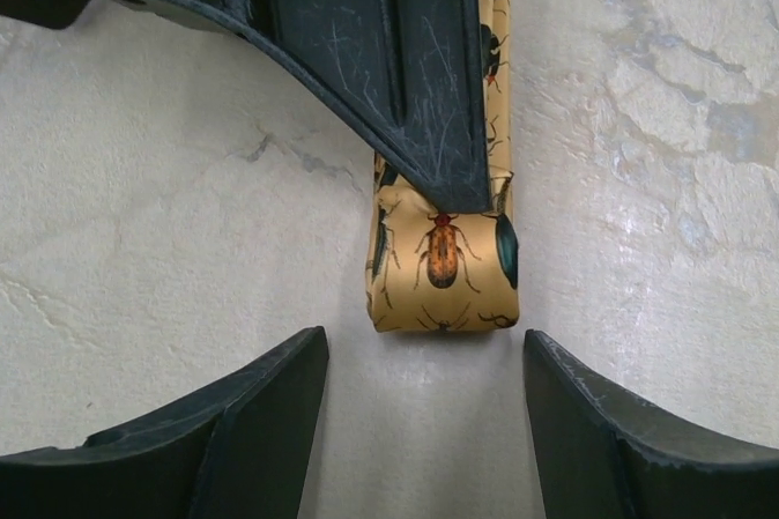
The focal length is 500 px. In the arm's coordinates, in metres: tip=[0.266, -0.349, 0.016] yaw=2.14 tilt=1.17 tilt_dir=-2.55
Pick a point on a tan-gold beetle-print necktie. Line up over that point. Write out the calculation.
Tan-gold beetle-print necktie: at (439, 254)
Spot straight below the gripper: (423, 341)
Gap right in the picture ~ 0.006 m
Gap up in the picture ~ 0.019 m
Picture right, in the arm's axes = (cos(yaw), sin(yaw)) = (cos(2.14), sin(2.14)) = (-0.539, 0.842)
Picture up, in the arm's axes = (-sin(yaw), cos(yaw)) = (-0.842, -0.539)
Move = gap right * picture right + gap up * picture up = 0.006 * (-0.539, 0.842) + 0.019 * (-0.842, -0.539) = (-0.019, -0.005) m
Goal = tip + move = (0.266, -0.349) + (-0.019, -0.005) = (0.247, -0.354) m
Length of the move = sqrt((-0.019)**2 + (-0.005)**2) = 0.01965 m
Already lined up (within 0.02 m)? 0.01965 < 0.02, so yes
